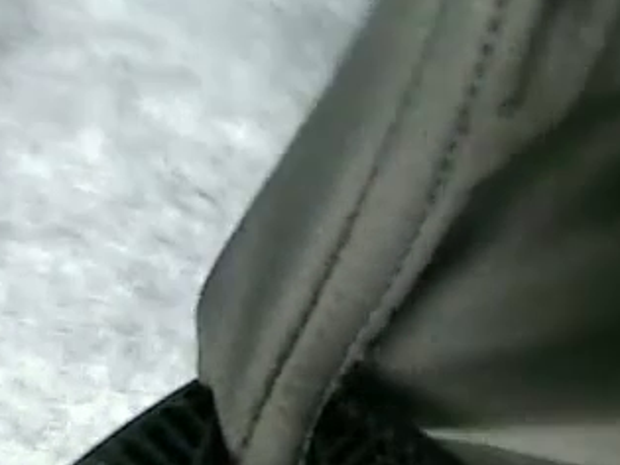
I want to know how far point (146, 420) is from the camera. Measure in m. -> Approximately 0.113 m
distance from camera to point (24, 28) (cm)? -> Approximately 12.5 cm
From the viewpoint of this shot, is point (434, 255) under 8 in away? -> Yes
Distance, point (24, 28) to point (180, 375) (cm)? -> Approximately 6.3 cm
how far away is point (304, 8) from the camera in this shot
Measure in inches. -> Approximately 4.9 in
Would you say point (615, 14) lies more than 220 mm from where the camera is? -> No
